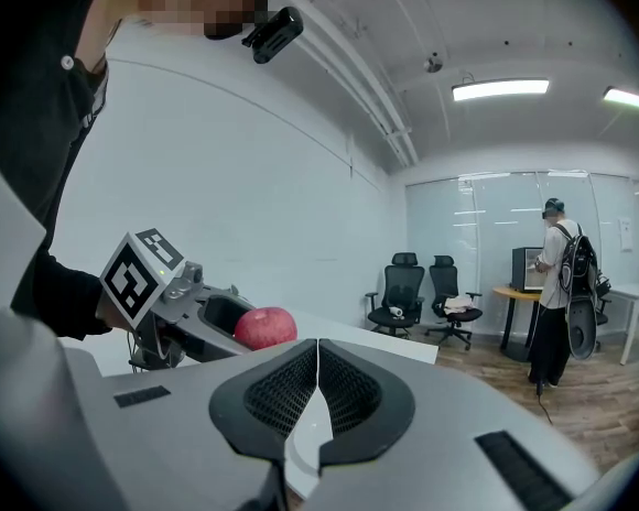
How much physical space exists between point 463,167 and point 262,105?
2827 millimetres

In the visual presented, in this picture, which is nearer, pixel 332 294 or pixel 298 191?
pixel 298 191

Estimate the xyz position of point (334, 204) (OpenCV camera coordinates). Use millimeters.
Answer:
(140, -487, 1536)

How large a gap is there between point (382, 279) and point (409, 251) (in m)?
0.694

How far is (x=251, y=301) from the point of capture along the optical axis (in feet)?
3.114

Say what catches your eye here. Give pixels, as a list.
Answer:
- apple (264, 327)

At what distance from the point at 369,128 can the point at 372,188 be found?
1.101m

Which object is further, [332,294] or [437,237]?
[437,237]

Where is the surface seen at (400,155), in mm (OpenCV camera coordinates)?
(1233, -1537, 2175)

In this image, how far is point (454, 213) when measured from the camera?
2.070 metres

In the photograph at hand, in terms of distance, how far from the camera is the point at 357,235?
6.015ft

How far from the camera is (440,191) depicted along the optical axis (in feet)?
7.192

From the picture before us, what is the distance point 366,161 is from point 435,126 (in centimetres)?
165.2

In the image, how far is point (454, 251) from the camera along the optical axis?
6.828 ft

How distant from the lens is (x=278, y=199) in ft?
3.588

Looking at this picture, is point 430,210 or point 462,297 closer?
point 462,297

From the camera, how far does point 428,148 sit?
2.227 m

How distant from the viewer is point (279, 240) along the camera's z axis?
1.103 metres
